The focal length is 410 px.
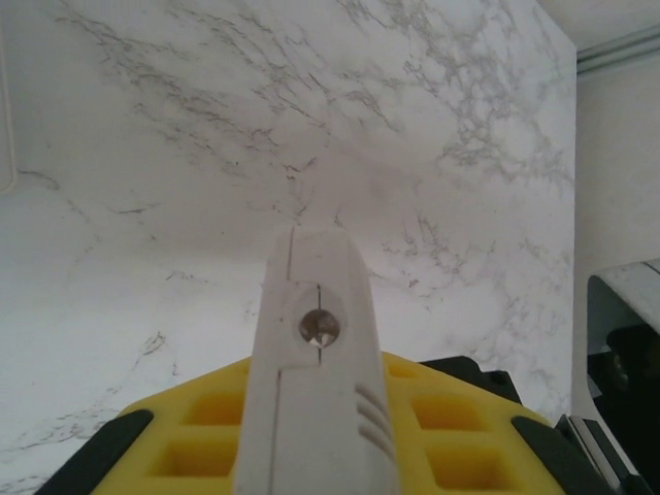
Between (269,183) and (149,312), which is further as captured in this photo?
(269,183)

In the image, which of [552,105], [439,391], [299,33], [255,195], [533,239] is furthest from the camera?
[552,105]

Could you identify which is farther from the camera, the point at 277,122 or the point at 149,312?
the point at 277,122

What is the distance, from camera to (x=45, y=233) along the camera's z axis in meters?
0.18

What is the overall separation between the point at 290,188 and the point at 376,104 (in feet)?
0.39

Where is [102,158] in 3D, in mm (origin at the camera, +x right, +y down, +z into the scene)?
(-112, -43, 199)

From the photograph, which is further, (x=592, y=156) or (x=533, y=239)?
(x=592, y=156)

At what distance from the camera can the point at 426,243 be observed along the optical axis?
376 mm

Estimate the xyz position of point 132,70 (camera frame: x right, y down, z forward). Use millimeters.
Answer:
(-102, -91, 208)

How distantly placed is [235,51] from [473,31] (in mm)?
311

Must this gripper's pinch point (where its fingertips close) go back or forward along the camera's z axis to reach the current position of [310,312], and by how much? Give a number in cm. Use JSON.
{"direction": "back", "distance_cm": 3.1}

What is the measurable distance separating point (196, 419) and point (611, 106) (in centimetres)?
83.2

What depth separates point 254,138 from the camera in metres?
0.26

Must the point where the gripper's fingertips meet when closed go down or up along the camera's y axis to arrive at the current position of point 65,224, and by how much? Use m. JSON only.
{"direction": "up", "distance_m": 0.040}

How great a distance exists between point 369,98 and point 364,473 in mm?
318

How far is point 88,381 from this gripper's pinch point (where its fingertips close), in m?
0.16

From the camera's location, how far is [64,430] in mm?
187

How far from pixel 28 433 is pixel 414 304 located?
282mm

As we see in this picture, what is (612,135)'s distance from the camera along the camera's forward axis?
2.202ft

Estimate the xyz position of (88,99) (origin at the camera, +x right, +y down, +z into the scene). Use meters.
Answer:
(-0.117, -0.071, 0.195)

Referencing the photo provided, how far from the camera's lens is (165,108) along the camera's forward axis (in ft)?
0.72

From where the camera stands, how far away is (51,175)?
0.606 feet

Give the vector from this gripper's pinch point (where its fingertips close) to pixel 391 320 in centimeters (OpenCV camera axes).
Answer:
(5.2, 3.3, 24.7)

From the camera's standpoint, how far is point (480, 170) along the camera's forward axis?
44.4cm

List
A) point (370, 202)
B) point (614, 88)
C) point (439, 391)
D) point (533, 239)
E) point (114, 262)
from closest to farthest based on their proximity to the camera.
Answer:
point (439, 391) < point (114, 262) < point (370, 202) < point (533, 239) < point (614, 88)

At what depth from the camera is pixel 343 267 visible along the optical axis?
0.238 ft

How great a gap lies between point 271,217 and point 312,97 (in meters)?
0.09
